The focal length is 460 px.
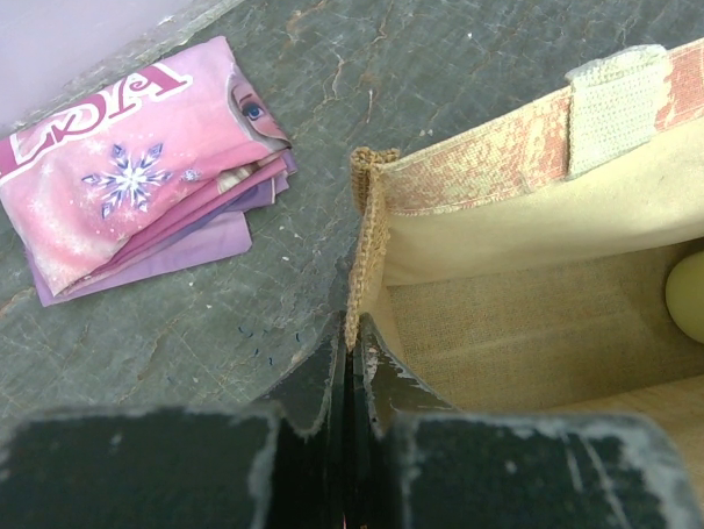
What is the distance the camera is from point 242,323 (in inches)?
14.40

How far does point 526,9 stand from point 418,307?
30.6 cm

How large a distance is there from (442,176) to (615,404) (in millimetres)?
285

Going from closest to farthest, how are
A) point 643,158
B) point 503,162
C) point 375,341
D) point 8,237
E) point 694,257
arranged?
point 375,341, point 503,162, point 643,158, point 694,257, point 8,237

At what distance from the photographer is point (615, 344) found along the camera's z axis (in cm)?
35.6

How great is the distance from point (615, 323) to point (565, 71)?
0.232 metres

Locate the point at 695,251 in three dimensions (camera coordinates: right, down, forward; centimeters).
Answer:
(28.2, -1.0, 36.5)

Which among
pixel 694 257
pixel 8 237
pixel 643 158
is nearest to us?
pixel 643 158

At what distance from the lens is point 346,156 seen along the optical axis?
1.294 feet

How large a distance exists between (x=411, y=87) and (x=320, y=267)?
0.184 m

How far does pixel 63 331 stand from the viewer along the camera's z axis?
365 mm

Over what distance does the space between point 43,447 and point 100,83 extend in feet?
1.458

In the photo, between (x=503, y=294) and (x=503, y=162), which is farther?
(x=503, y=294)

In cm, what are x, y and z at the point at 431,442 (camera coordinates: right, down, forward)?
(0.6, 1.3, 3.2)

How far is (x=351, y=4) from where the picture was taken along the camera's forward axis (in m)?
0.425

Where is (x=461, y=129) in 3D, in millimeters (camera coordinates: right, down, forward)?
(97, -120, 399)

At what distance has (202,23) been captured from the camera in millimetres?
416

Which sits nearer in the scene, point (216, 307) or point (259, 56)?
point (216, 307)

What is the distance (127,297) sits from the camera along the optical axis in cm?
37.1

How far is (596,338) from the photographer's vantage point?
0.357 metres

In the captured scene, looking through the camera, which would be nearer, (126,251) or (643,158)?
(643,158)

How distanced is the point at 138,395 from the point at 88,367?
47 mm

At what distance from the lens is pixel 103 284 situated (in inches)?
14.20
